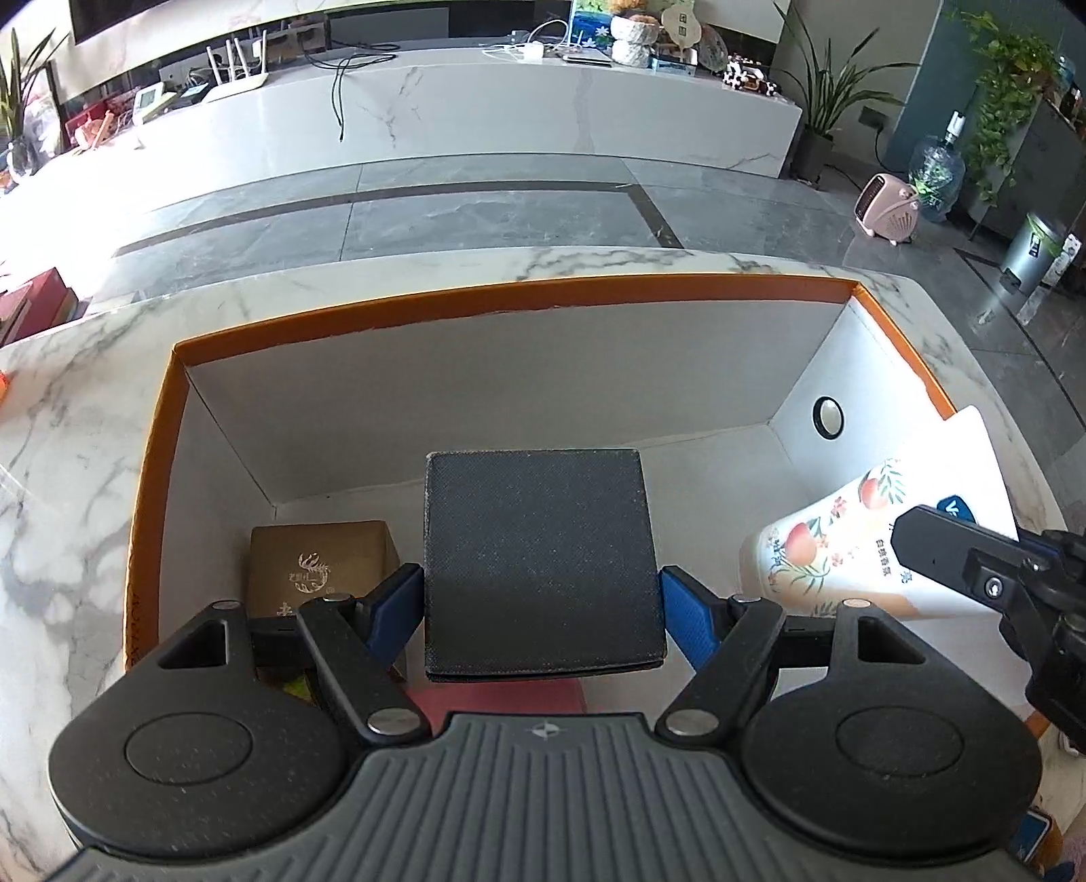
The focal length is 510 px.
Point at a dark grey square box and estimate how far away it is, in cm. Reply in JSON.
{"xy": [540, 564], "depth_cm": 14.3}
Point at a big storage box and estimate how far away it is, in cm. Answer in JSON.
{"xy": [476, 319], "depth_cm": 17.6}
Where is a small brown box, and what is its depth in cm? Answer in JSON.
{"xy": [320, 564], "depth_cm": 17.8}
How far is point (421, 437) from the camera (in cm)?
22.5
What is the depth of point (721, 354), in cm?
22.6
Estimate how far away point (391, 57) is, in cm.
111.9
